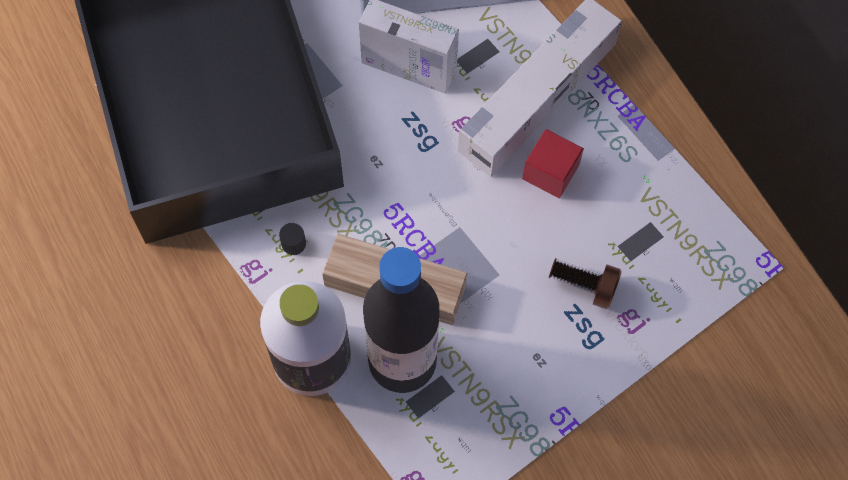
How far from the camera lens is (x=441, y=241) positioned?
1217 millimetres

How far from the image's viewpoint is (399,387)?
3.768 ft

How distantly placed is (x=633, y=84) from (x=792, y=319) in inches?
10.56

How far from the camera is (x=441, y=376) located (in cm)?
117.0

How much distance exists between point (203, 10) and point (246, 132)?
0.14 m

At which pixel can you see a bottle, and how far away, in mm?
(306, 337), 1055 mm

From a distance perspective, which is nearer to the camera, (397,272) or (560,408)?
(397,272)

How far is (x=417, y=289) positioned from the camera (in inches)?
38.71

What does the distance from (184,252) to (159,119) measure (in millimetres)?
136

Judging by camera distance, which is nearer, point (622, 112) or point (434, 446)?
point (434, 446)

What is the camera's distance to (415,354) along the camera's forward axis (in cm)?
106.6

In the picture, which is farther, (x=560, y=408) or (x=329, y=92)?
(x=329, y=92)

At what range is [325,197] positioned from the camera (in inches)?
48.54

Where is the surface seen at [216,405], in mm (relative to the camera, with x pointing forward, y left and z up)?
(1161, 180, -143)

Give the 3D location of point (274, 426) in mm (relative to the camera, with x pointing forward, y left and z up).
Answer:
(1154, 129, -160)

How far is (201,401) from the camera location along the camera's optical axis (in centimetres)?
116.2

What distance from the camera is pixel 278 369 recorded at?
1.12 metres

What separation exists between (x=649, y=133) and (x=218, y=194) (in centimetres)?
40.6
